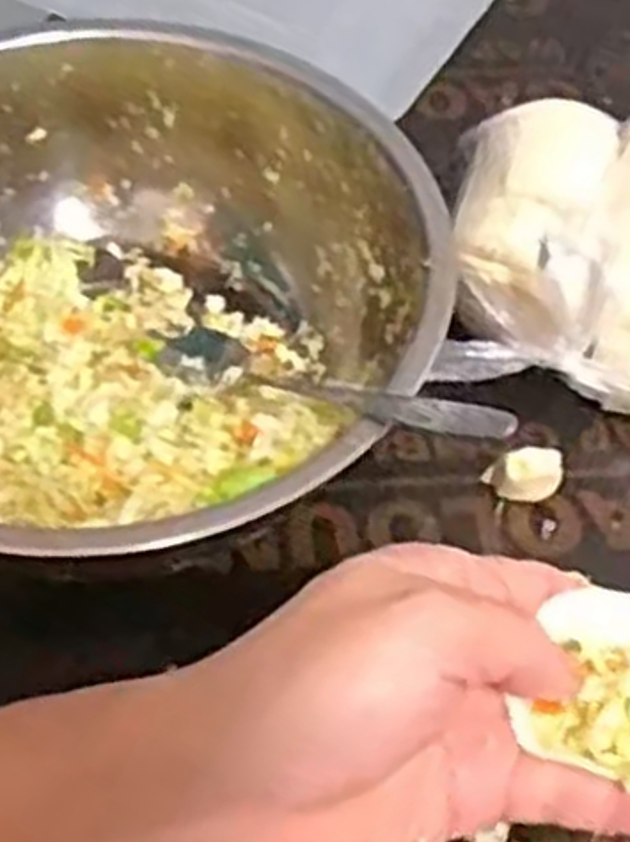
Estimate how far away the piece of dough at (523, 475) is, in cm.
47.3
